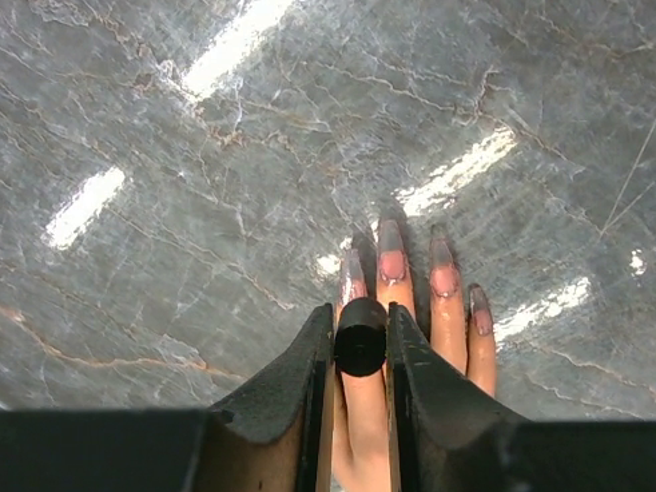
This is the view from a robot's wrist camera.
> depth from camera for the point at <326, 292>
232 millimetres.
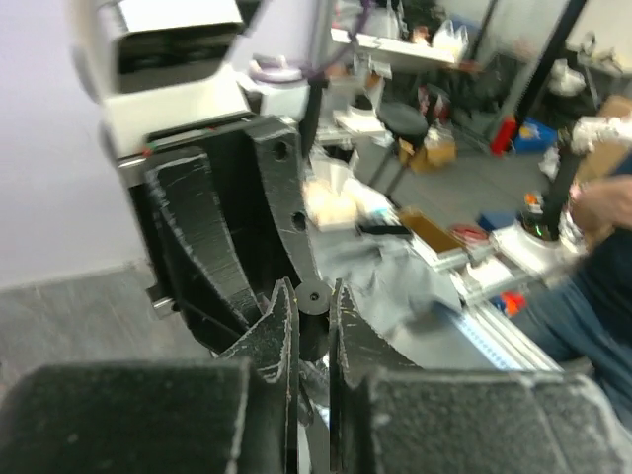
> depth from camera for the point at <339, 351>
83 millimetres.
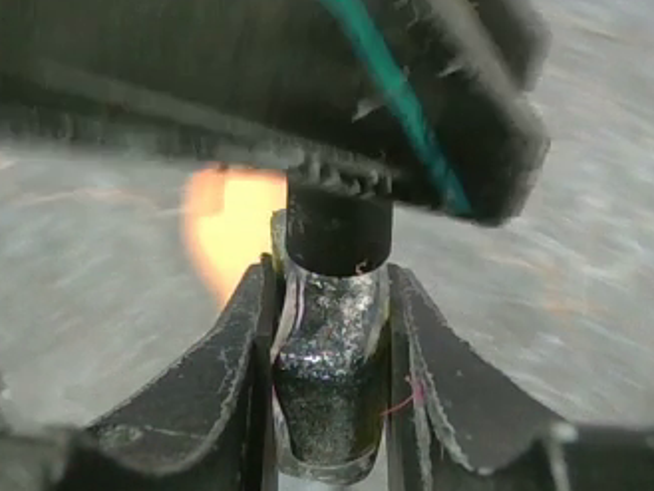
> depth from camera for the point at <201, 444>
75 millimetres.
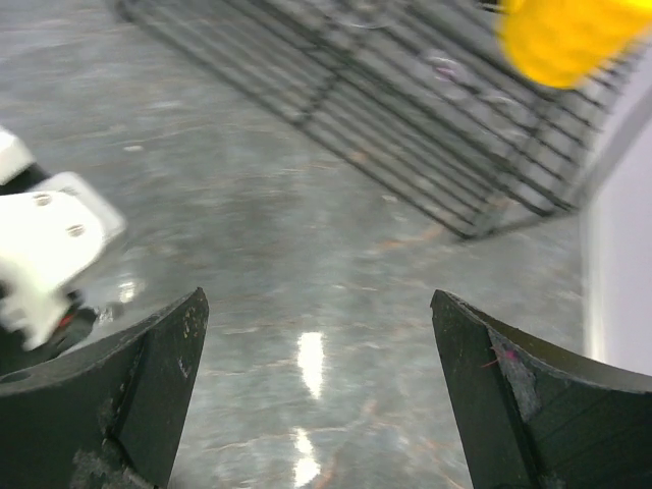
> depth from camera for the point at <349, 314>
406 millimetres.
